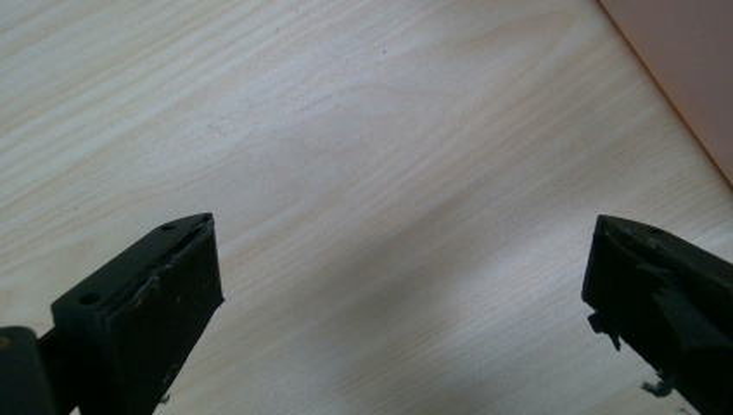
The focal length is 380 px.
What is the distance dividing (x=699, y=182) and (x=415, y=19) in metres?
0.125

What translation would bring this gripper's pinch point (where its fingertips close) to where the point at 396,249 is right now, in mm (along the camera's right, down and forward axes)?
(2, 9, 33)

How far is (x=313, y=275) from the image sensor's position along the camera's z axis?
0.484ft

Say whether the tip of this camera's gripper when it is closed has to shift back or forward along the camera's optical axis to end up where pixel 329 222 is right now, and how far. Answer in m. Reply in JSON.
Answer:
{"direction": "forward", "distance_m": 0.034}

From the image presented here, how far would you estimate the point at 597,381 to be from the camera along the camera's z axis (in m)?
0.140

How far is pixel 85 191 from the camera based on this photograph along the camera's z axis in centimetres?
15.4

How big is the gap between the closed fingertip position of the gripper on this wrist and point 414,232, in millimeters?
34

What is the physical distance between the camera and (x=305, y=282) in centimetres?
14.8

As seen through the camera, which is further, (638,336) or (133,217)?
(133,217)

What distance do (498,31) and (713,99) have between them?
0.076 metres

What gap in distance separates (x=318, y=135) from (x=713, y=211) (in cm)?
15.3

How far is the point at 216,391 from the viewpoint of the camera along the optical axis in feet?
0.485

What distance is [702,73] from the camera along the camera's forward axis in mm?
124

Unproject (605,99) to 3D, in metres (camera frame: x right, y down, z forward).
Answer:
(0.093, -0.042, 0.144)

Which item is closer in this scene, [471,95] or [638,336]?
[638,336]

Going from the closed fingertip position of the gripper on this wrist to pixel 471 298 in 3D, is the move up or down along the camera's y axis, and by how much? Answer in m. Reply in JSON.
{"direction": "down", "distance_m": 0.027}

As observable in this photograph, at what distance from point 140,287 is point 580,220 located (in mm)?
144

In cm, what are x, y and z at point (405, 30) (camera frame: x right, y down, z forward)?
(1.5, -7.1, 14.9)

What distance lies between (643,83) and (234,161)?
6.41 inches

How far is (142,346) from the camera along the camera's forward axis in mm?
61

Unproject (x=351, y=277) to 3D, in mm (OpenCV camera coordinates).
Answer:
(-6, 27, 147)

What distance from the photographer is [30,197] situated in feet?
0.508

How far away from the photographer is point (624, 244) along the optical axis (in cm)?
7.6

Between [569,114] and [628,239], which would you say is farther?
[569,114]

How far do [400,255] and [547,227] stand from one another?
0.188ft
